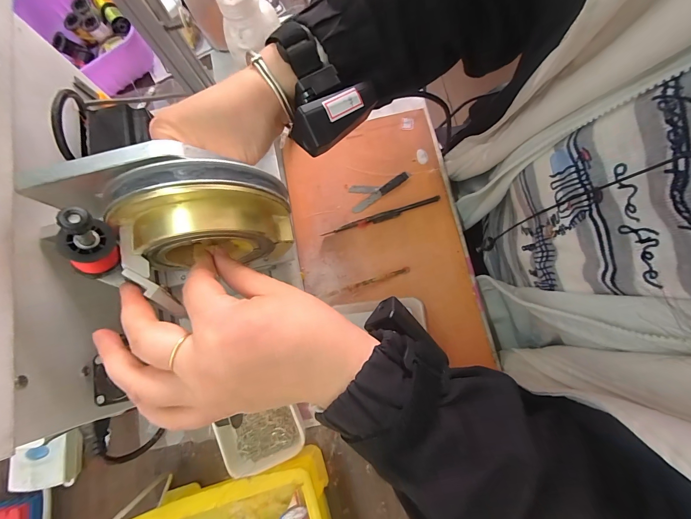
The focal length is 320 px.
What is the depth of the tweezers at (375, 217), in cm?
37.6
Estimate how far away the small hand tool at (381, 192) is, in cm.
38.8
